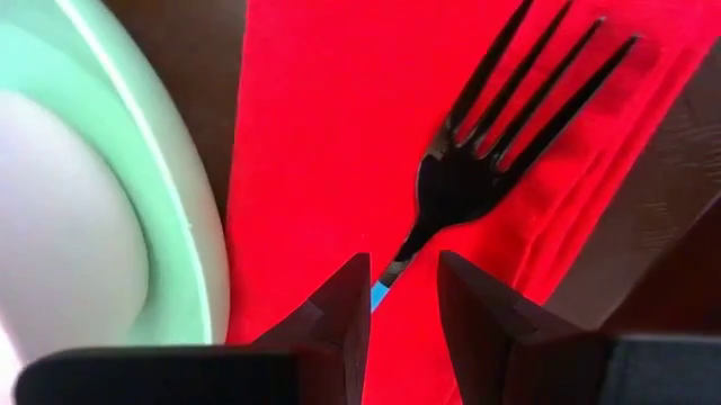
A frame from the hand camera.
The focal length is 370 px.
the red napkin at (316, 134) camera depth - 12.4 cm
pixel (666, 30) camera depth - 8.0 cm
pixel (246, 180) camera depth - 14.2 cm
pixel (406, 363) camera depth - 13.7 cm
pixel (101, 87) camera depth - 15.0 cm
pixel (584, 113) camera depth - 9.0 cm
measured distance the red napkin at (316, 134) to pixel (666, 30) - 9.5 cm
